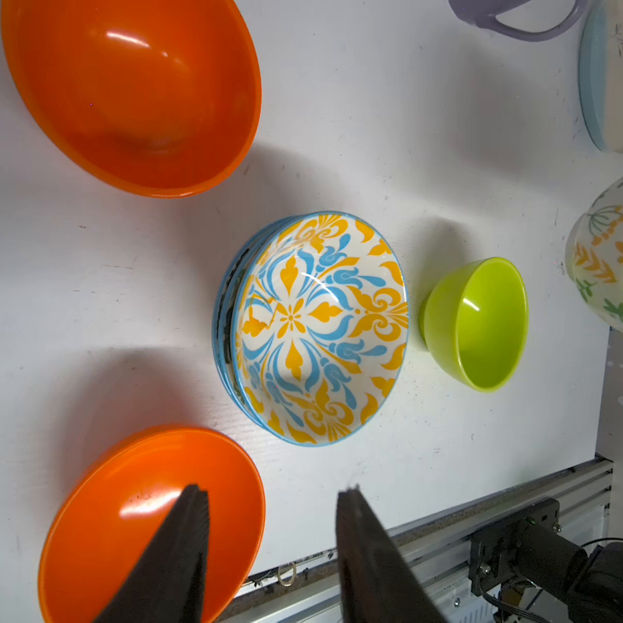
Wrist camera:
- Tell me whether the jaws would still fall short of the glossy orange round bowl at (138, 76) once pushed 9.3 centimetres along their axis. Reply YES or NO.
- YES
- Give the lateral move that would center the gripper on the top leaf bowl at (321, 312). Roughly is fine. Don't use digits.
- Three centimetres to the right
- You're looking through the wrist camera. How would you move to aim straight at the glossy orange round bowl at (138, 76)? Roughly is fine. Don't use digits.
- Eight centimetres to the left / eleven centimetres up
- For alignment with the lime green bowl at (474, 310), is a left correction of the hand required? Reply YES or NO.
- NO
